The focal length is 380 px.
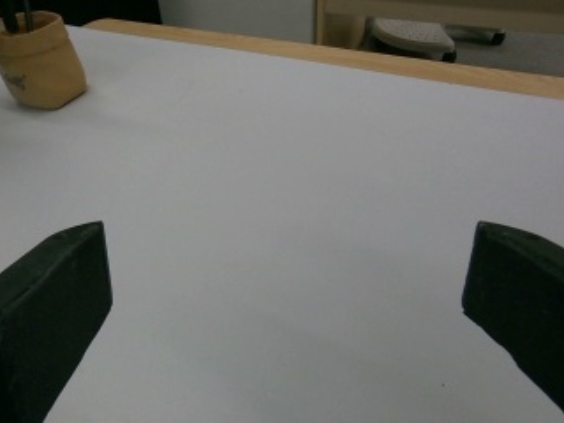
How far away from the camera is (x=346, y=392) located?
0.180 metres

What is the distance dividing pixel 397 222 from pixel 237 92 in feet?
0.741

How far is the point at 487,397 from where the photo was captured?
178mm

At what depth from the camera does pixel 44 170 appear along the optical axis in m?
0.309

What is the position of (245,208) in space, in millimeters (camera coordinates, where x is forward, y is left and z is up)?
(269, 26, 2)

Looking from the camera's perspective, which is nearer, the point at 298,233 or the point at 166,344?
the point at 166,344

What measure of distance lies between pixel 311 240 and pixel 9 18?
1.234 ft

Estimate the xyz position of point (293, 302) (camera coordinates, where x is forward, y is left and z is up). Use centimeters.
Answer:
(21.4, -0.6, -5.0)

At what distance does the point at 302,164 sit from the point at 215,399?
0.603ft

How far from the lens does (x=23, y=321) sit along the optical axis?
58 millimetres

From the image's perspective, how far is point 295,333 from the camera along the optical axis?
0.659 ft

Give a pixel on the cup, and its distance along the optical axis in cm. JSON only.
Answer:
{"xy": [41, 59], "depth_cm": 35.1}

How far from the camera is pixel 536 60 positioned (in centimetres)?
176.7

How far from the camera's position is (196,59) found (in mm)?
461

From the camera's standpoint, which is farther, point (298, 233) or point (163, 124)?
point (163, 124)

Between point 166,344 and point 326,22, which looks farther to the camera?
point 326,22

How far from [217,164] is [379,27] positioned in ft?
5.827

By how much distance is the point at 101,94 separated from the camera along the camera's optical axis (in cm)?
40.6
